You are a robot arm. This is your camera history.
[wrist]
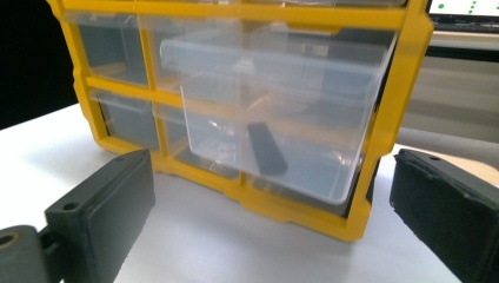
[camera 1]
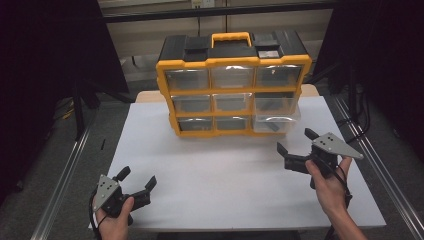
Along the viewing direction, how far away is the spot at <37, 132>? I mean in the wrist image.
roughly 46.0 centimetres

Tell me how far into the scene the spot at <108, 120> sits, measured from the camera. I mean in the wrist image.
roughly 38.4 centimetres

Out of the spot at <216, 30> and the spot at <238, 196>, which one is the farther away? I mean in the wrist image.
the spot at <238, 196>

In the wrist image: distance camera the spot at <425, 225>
roughly 8.0 centimetres

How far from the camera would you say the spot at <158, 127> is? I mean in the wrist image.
roughly 32.6 centimetres

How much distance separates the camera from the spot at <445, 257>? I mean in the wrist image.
roughly 7.3 centimetres

